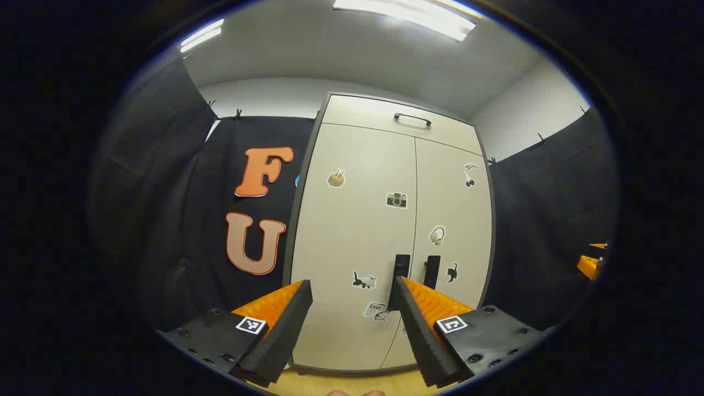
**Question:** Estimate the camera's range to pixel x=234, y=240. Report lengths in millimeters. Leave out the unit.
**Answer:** 702

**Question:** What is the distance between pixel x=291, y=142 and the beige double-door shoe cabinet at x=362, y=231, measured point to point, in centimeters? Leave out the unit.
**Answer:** 74.4

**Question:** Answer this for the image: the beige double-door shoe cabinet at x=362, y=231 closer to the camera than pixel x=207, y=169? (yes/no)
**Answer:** yes

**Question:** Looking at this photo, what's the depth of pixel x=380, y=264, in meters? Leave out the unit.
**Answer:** 0.345

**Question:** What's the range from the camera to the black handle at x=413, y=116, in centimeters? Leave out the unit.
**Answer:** 46.2

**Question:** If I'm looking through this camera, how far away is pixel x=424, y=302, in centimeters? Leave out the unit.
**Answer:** 9.6

